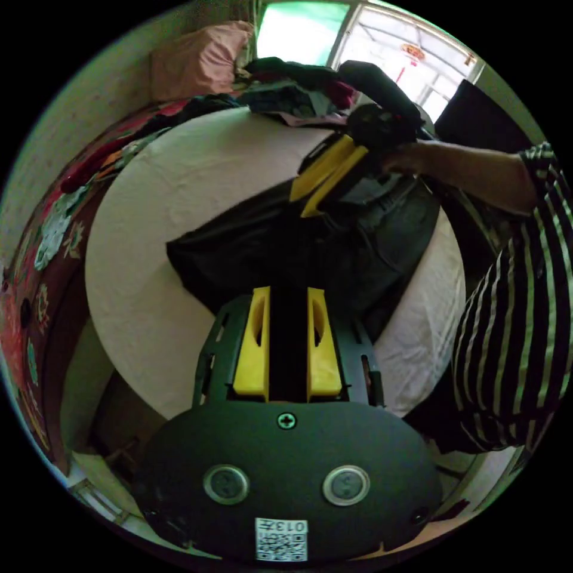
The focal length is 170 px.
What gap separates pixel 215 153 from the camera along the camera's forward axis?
0.988ft

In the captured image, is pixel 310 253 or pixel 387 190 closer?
pixel 310 253

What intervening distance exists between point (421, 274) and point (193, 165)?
1.856 ft

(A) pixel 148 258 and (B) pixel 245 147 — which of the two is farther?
(B) pixel 245 147

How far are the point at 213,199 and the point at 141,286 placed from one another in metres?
0.191

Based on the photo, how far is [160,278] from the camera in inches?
7.95

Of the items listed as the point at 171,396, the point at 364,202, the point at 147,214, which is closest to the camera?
the point at 171,396

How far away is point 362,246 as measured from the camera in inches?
10.74

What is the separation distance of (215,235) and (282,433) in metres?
0.247

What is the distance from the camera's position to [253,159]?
310 millimetres

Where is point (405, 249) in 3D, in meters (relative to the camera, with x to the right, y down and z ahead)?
(0.249, -0.087, 0.302)

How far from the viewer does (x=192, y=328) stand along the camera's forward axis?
0.193 meters

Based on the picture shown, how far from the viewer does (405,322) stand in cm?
25.7

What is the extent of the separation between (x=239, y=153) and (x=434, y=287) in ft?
1.827

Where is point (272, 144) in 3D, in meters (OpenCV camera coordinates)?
(-0.046, -0.389, 0.345)

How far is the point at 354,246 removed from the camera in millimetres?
270

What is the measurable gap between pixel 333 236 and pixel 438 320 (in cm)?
29.7

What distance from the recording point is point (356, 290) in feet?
0.798

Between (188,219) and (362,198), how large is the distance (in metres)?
0.357

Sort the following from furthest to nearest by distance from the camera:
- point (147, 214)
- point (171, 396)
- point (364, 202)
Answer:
point (364, 202), point (147, 214), point (171, 396)

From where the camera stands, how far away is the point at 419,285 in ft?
0.953

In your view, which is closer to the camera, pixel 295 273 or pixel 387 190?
pixel 295 273

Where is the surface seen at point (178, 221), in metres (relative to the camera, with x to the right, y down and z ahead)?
(-0.188, -0.115, 0.233)
